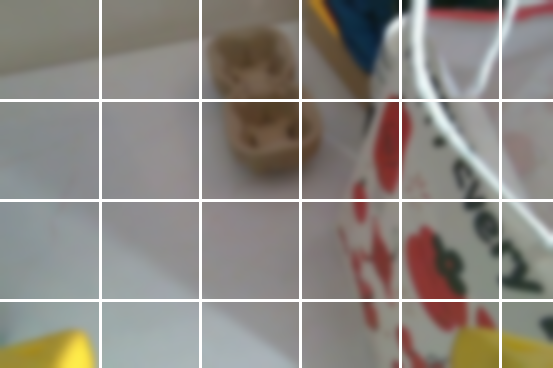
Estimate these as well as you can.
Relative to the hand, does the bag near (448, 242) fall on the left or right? right
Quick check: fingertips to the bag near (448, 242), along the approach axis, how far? roughly 8.1 centimetres
